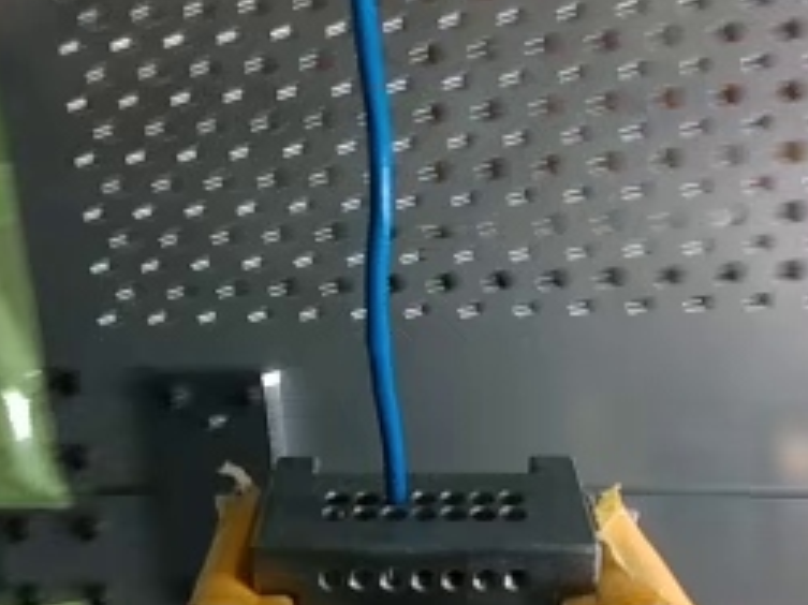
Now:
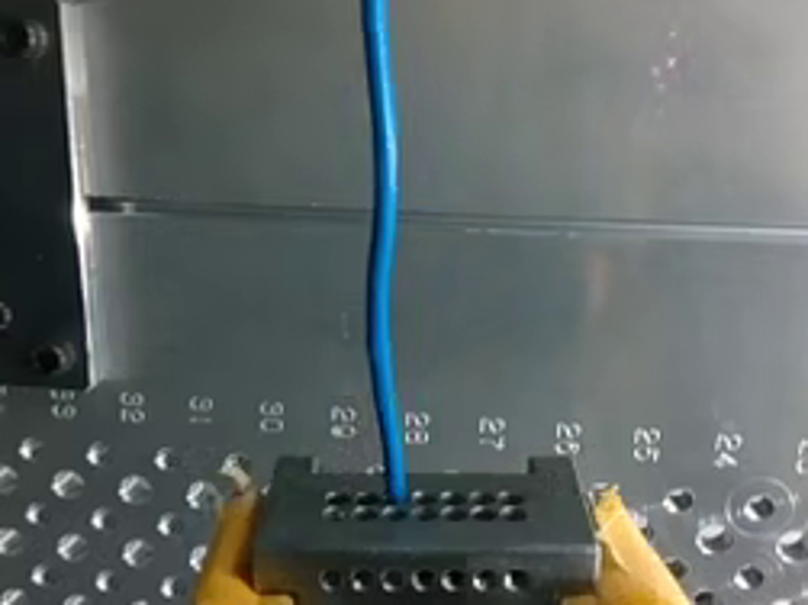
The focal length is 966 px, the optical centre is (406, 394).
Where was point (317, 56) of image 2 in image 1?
[434, 393]
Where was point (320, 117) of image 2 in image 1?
[438, 429]
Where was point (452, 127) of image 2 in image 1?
[524, 431]
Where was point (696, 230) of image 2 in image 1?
[689, 487]
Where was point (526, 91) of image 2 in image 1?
[570, 408]
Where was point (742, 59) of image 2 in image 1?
[705, 384]
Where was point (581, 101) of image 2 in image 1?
[606, 412]
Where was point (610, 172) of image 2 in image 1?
[629, 454]
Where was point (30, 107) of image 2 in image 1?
[249, 435]
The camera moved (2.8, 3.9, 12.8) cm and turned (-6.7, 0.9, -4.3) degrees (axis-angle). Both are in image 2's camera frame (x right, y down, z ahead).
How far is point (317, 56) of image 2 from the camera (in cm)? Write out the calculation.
Same point in image 1: (434, 393)
Lens distortion: small
Corrected for the turn = (434, 393) rotated by (6.7, -0.9, 4.3) degrees = (423, 281)
Parallax in y = 281 − 56 = 225 px
Pixels from centre = 281 − 394 = -113 px
Depth = (focal length × move down − pixels from centre × move ahead) / parallax = (966 × 3.9 − (-113) × 12.8) / 225 = (3767.4 − (-1446.4)) / 225 = 5213.8 / 225 = 23.2 cm
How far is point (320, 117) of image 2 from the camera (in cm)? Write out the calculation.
Same point in image 1: (438, 429)
Lens distortion: small
Corrected for the turn = (438, 429) rotated by (6.7, -0.9, 4.3) degrees = (424, 318)
Parallax in y = 318 − 117 = 201 px
Pixels from centre = 318 − 394 = -76 px
Depth = (focal length × move down − pixels from centre × move ahead) / parallax = (966 × 3.9 − (-76) × 12.8) / 201 = (3767.4 − (-972.8)) / 201 = 4740.2 / 201 = 23.6 cm
